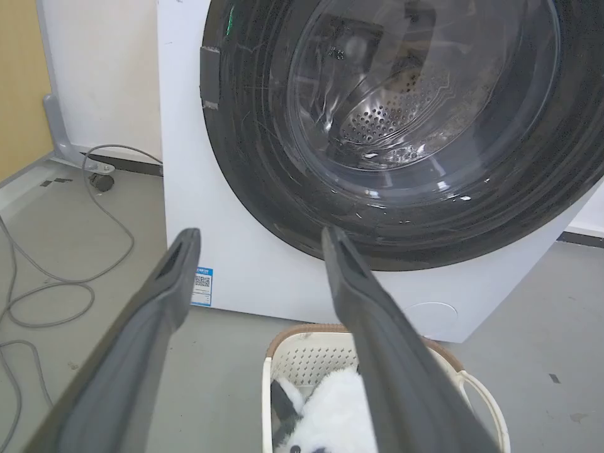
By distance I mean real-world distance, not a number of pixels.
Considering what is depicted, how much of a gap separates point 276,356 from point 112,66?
892mm

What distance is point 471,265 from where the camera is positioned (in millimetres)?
539

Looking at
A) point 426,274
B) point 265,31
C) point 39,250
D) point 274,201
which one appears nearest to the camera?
point 265,31

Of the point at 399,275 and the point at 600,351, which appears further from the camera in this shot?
the point at 600,351

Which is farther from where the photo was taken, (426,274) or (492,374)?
(492,374)

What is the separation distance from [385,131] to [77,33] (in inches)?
34.79

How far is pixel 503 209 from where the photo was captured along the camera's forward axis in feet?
1.44

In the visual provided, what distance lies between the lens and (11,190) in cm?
76.2

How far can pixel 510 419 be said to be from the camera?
594 mm

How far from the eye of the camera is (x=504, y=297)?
589mm

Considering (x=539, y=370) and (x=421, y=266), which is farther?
(x=539, y=370)

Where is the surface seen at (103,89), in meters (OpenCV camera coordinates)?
(-0.593, -0.411, 0.842)

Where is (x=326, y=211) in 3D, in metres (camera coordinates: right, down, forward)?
(0.033, -0.022, 0.451)

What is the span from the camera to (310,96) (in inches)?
15.86

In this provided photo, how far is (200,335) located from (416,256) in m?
0.42

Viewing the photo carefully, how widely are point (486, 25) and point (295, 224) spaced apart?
33.0 cm

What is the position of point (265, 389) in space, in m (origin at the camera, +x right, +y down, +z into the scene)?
(-0.044, 0.195, 0.367)

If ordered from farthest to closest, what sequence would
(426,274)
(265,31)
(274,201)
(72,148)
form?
(72,148), (426,274), (274,201), (265,31)

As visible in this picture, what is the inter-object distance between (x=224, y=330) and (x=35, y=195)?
2.380ft

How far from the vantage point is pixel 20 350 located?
48.6 cm

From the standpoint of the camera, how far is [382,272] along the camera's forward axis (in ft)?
1.80

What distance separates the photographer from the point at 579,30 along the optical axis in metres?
0.32

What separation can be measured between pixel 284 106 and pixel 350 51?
0.341 ft
